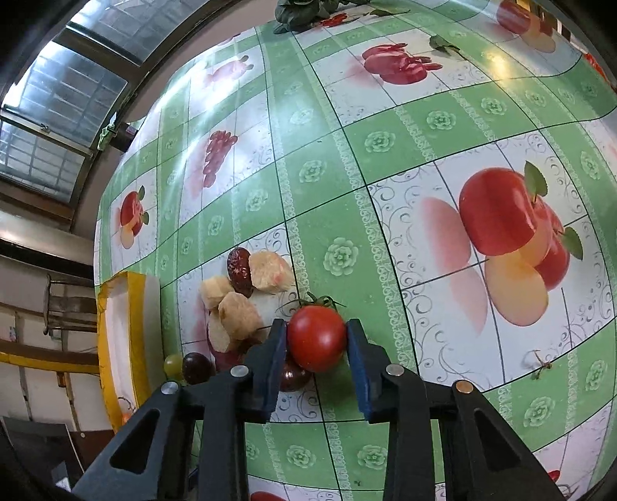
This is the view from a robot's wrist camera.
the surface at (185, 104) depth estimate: 0.287 meters
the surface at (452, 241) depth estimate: 0.112 meters
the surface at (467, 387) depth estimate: 0.064 meters
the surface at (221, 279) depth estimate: 0.158 meters
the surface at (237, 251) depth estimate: 0.160 meters
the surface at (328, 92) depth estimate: 0.175 meters
